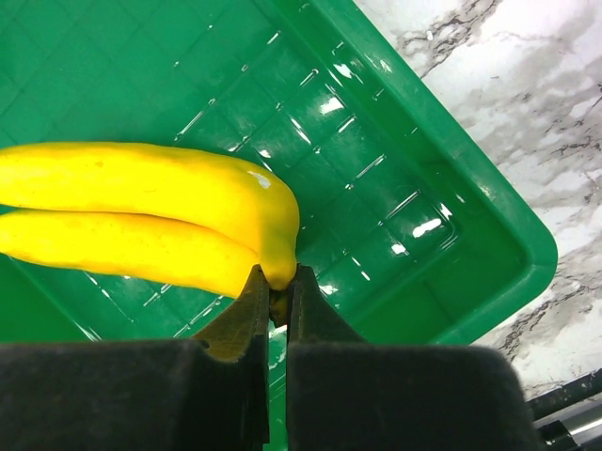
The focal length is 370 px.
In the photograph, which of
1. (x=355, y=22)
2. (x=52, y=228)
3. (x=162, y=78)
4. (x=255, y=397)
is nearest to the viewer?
(x=255, y=397)

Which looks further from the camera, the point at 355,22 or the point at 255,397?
the point at 355,22

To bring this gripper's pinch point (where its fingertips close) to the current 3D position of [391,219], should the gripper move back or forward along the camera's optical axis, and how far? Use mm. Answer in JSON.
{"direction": "forward", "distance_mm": 50}

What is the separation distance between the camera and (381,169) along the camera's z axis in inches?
7.66

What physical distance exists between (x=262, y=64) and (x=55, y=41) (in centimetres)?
11.6

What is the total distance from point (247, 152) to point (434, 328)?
5.03 inches

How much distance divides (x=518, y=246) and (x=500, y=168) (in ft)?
0.22

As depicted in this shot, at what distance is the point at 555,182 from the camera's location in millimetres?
189

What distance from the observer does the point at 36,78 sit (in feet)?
0.67

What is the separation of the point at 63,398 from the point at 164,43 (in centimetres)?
20.6

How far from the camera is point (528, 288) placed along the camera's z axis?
0.14m

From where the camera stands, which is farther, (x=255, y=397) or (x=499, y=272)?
(x=499, y=272)

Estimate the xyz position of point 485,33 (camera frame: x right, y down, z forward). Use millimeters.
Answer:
(90, -96, 180)

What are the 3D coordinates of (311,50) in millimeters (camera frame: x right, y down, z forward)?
(4, -90, 186)

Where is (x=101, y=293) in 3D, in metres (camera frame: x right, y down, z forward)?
(-0.125, 0.040, 0.225)

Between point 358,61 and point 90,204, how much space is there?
135 millimetres

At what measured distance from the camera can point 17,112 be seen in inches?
8.22

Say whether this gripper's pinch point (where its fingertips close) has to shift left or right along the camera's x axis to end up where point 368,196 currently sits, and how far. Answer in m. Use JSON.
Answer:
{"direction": "right", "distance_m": 0.040}

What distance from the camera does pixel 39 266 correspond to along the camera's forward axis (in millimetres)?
226

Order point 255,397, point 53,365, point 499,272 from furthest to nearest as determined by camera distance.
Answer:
point 499,272, point 255,397, point 53,365

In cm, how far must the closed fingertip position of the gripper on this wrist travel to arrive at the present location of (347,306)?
7.4

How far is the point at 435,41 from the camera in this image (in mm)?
183

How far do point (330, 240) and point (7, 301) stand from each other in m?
0.19

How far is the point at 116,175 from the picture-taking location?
0.17m

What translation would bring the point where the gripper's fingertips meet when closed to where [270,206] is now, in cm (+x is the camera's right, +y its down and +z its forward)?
(-0.8, -2.8, 0.0)

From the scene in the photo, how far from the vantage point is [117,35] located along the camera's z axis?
19.5 centimetres

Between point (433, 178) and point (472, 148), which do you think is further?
point (433, 178)
